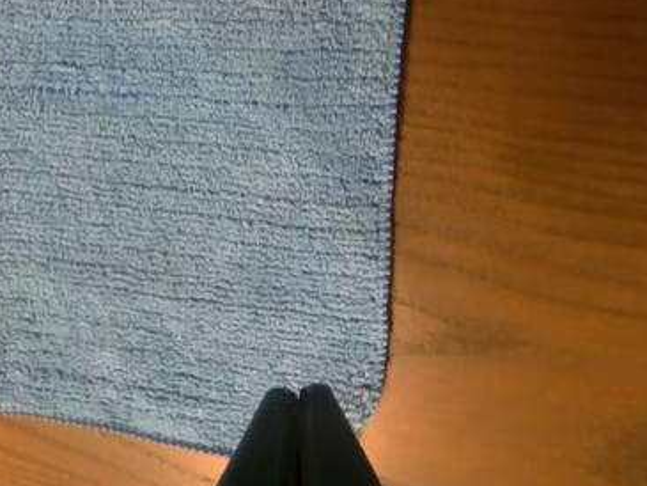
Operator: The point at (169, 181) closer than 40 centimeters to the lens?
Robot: yes
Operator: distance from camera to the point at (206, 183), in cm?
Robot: 18.1 centimeters
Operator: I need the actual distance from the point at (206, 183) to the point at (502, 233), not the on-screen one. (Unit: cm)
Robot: 9.1 centimeters
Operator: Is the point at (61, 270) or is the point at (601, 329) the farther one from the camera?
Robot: the point at (61, 270)
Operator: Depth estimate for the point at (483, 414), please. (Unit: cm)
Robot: 18.4 centimeters
